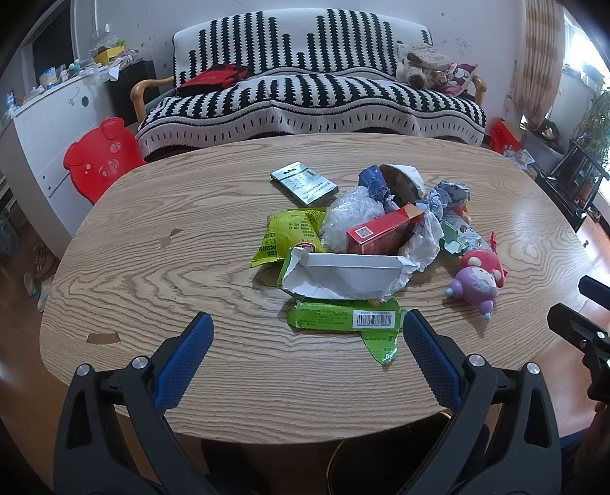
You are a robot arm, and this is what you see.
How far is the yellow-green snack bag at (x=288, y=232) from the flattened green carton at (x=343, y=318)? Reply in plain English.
Best guess: 102 mm.
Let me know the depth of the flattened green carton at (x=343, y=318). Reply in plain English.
Roughly 205 mm.
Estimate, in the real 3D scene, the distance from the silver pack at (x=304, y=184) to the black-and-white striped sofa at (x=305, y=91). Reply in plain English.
Roughly 650 mm.
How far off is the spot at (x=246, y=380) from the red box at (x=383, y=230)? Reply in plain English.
~188 mm
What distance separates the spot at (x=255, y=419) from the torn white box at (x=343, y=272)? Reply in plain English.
My estimate is 154 mm.
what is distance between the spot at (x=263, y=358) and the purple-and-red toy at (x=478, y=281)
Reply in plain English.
It's about 228 mm.
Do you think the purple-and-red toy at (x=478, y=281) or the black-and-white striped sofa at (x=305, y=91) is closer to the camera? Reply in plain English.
I'd say the purple-and-red toy.
